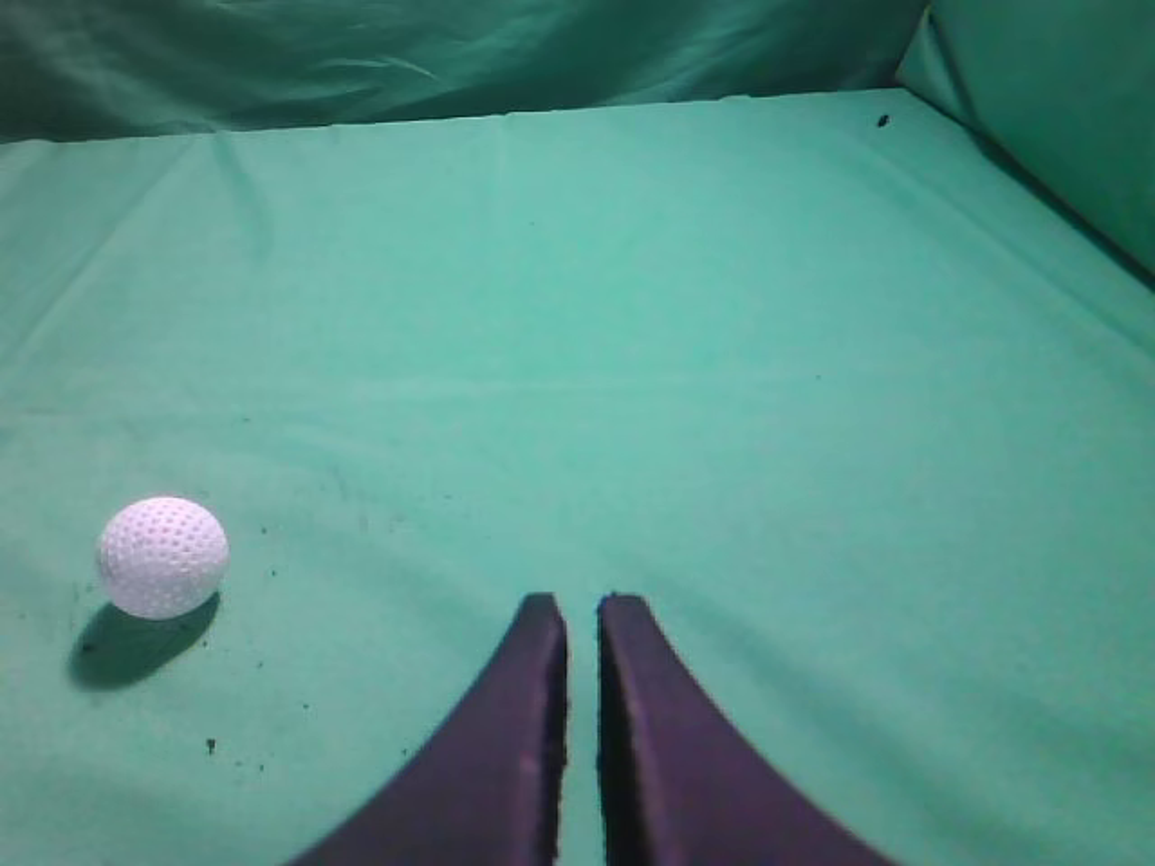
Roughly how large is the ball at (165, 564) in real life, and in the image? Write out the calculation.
Physical span ≈ 3.9 cm
Edge pixels: (149, 498), (178, 616)
Span in the image = √((178 − 149)² + (616 − 498)²) = 122 px
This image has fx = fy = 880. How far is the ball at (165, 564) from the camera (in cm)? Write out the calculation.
Distance = focal length × physical span ÷ span in the image = 880 × 3.9 ÷ 122 = 28.1 cm
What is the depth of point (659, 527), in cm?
30.9
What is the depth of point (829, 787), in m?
0.23
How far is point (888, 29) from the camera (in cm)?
63.7
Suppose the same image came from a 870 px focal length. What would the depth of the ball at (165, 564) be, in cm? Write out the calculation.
Distance = focal length × physical span ÷ span in the image = 870 × 3.9 ÷ 122 = 27.8 cm
